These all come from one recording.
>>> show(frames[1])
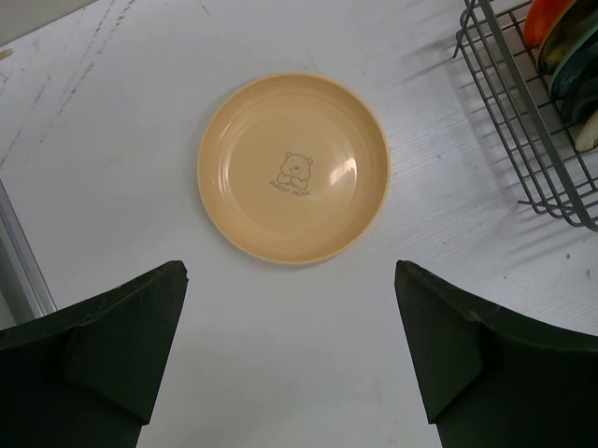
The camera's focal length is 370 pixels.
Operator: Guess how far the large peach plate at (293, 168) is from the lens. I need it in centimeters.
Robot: 39.6cm
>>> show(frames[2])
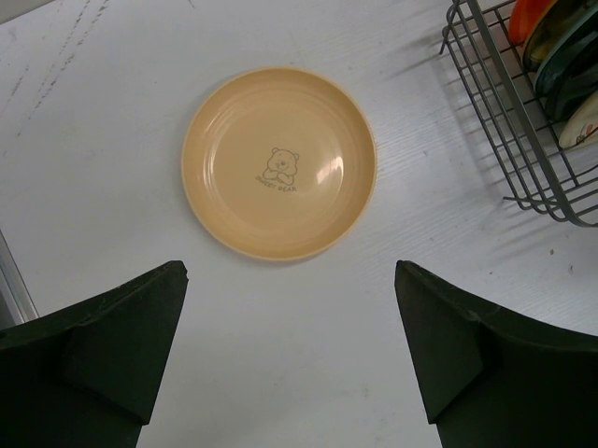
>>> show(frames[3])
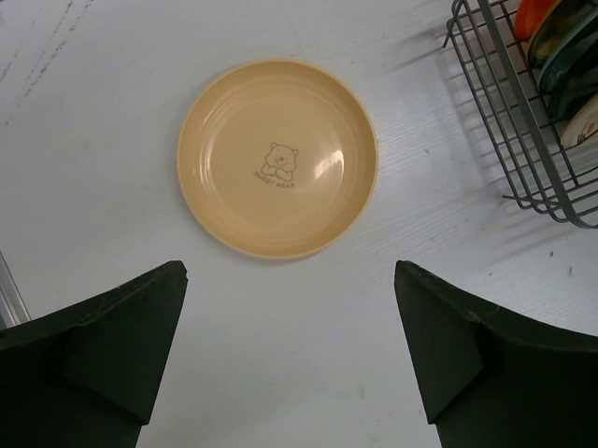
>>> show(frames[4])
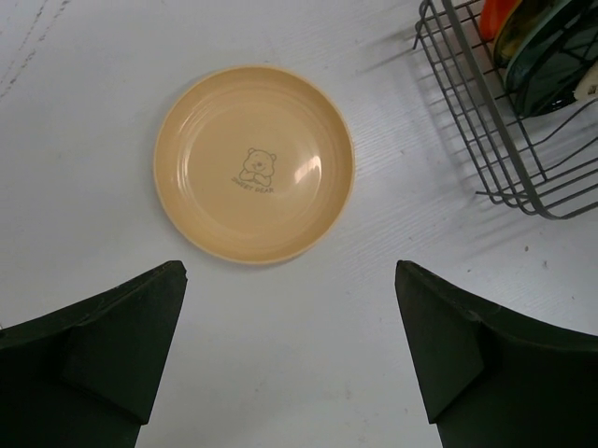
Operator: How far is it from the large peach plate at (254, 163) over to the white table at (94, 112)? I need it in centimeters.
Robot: 17.8cm
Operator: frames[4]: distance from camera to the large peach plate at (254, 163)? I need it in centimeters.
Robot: 38.4cm
